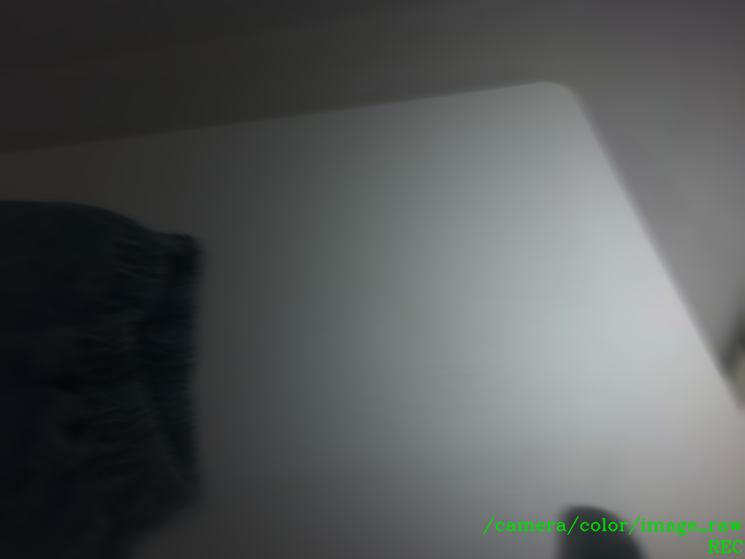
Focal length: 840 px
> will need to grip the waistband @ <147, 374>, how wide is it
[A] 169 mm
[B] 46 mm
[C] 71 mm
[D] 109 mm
[C]
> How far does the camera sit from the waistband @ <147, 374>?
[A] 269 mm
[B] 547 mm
[B]
